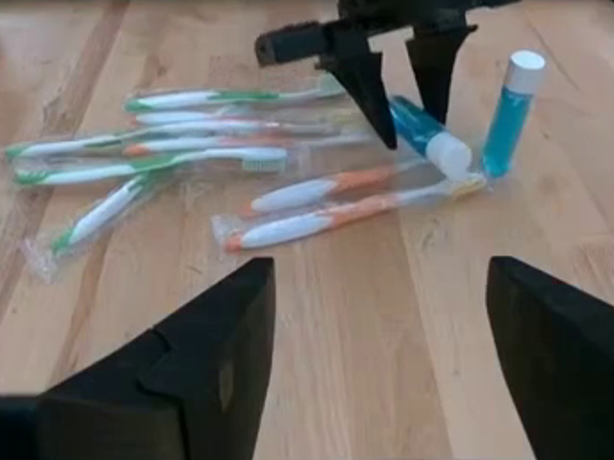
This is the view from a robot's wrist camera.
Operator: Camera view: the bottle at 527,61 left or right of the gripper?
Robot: right
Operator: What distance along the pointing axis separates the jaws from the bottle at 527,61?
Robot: 271 millimeters
